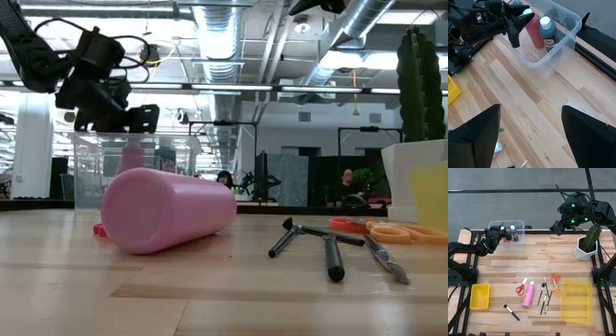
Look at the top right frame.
Operator: how far is the bottle @ x=535, y=32 away from the gripper tips
Robot: 424 millimeters
